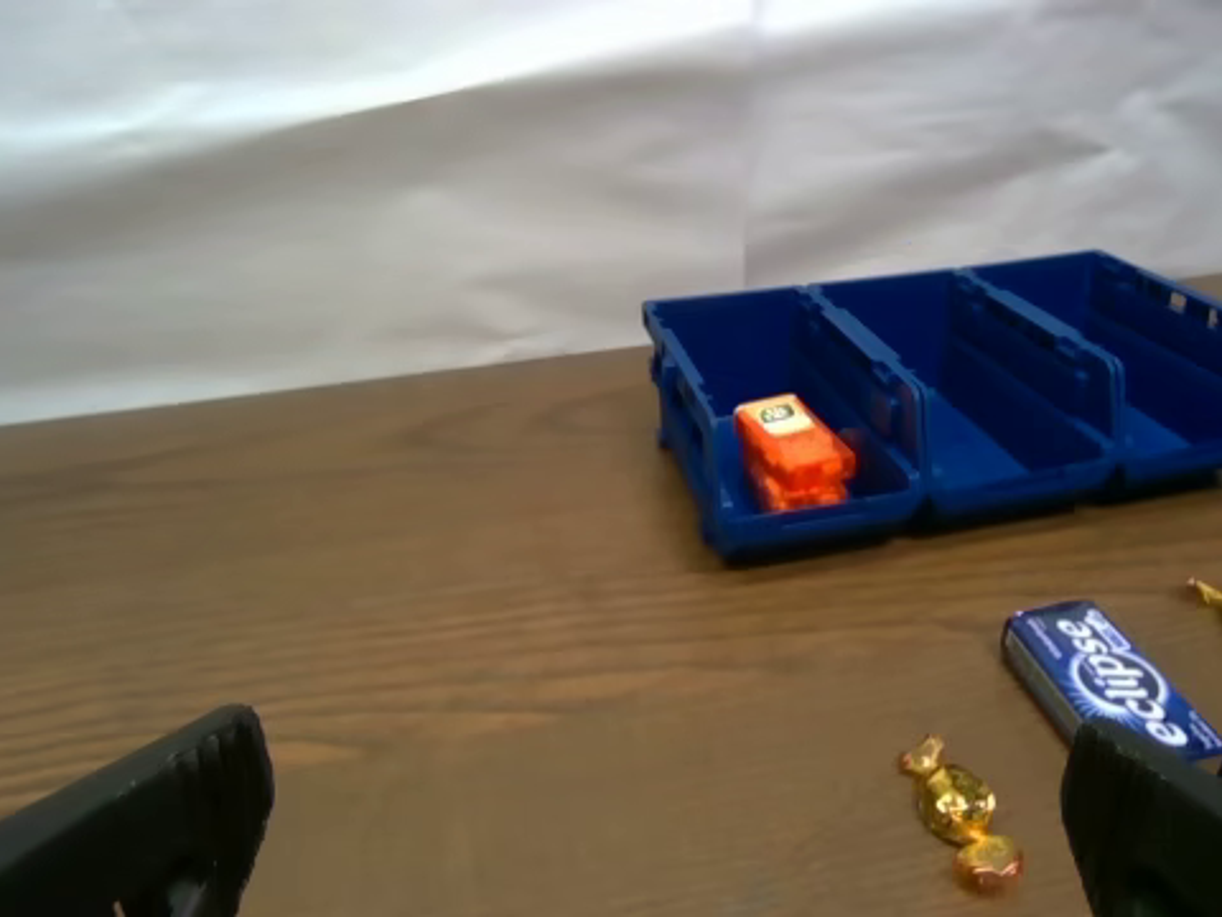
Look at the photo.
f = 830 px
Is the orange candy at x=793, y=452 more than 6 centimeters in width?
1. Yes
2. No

2

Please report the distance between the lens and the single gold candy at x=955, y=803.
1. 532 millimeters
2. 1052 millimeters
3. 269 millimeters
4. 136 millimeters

3

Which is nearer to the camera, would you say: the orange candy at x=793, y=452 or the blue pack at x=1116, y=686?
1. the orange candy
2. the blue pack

2

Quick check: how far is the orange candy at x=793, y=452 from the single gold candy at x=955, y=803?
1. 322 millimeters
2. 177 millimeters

2

